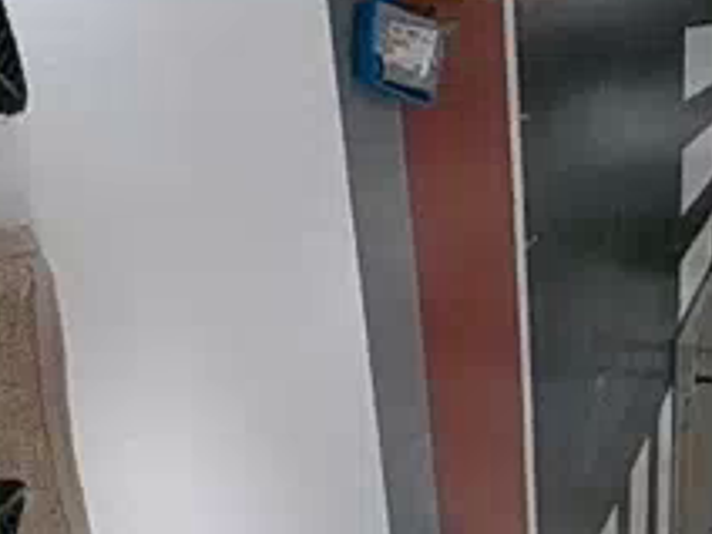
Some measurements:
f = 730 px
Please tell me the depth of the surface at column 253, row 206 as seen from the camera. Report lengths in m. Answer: It's 0.358 metres away.
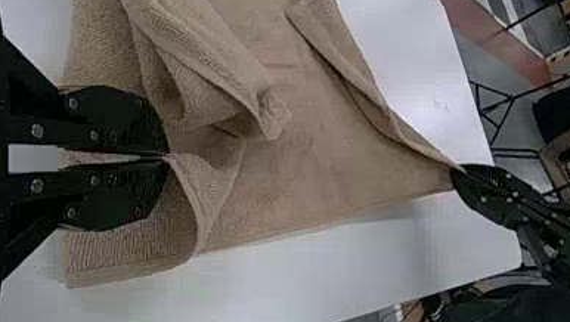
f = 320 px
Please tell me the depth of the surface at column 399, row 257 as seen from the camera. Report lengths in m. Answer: It's 0.379 metres away.
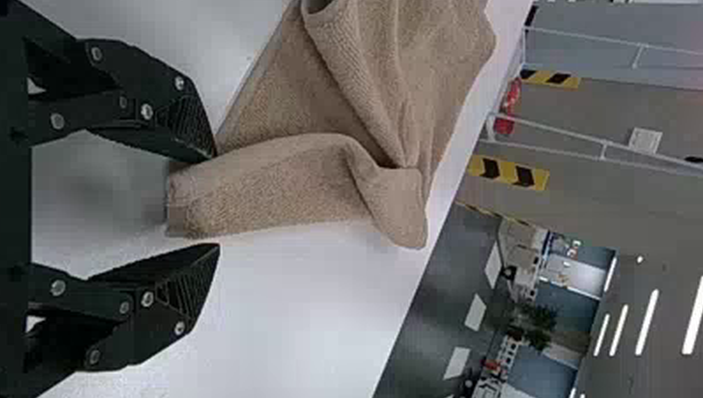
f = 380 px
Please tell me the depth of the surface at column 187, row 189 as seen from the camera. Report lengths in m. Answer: It's 0.191 metres away.
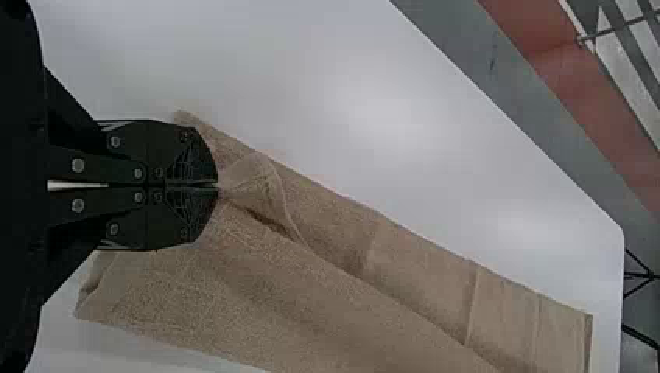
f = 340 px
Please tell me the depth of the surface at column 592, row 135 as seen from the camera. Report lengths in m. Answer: It's 2.896 metres away.
